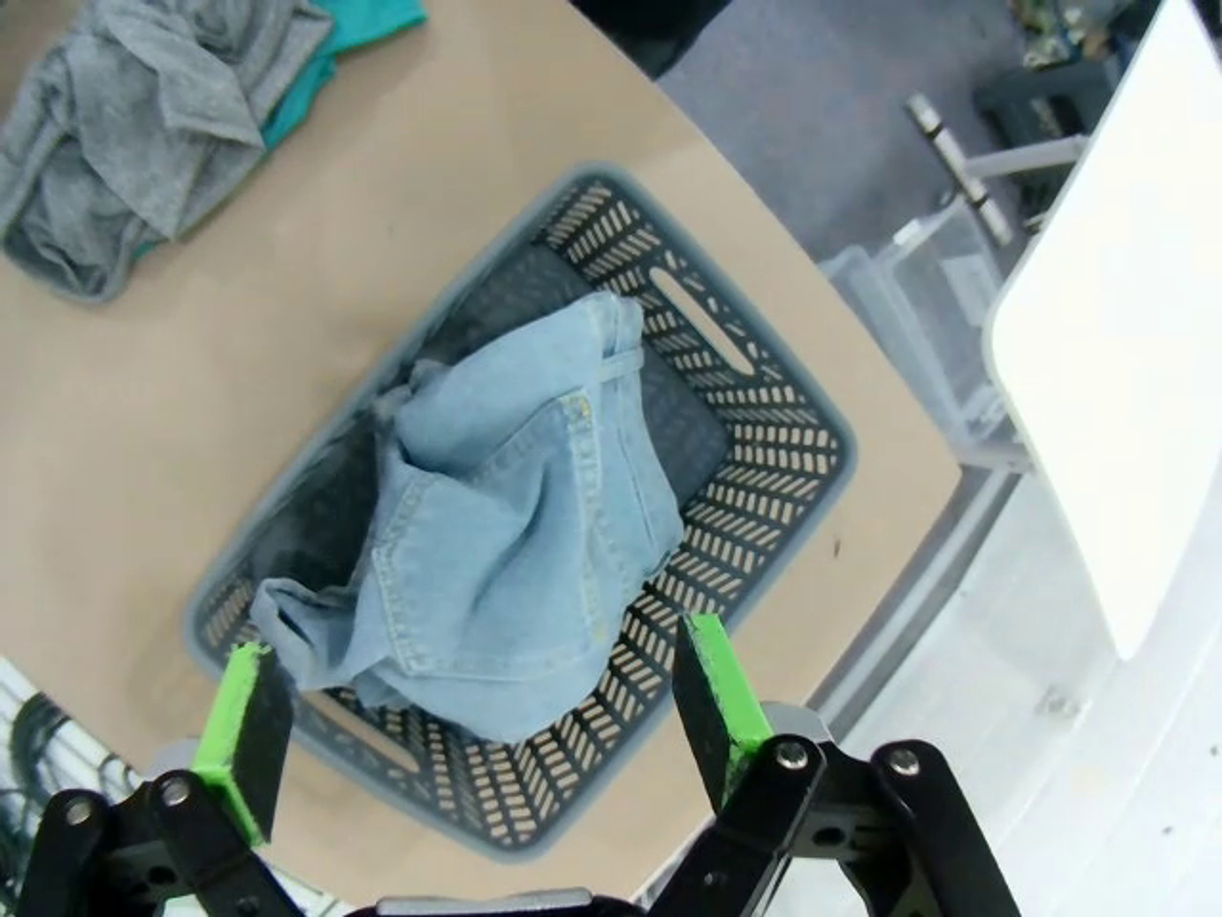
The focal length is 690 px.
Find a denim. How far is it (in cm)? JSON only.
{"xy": [527, 511], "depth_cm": 30.6}
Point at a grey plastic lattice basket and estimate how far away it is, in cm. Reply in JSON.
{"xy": [753, 447], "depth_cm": 44.4}
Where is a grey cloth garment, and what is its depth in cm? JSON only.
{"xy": [128, 134], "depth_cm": 27.9}
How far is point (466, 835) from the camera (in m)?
0.309
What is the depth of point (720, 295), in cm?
33.6
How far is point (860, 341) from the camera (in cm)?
50.9
